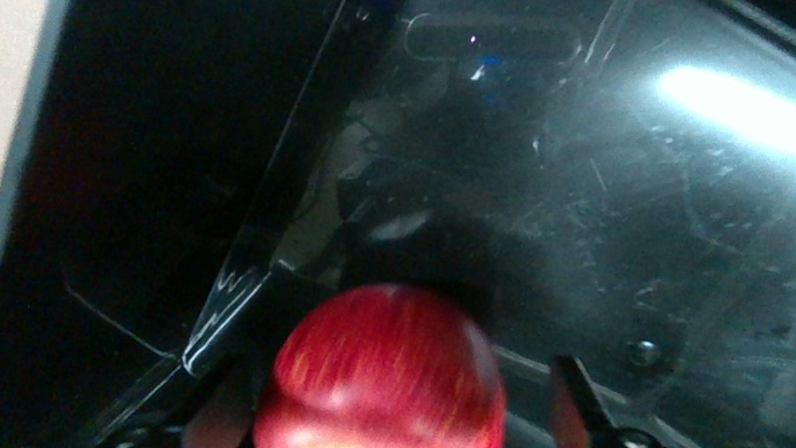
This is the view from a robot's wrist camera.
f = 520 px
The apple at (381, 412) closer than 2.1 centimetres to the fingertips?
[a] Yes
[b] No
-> [b]
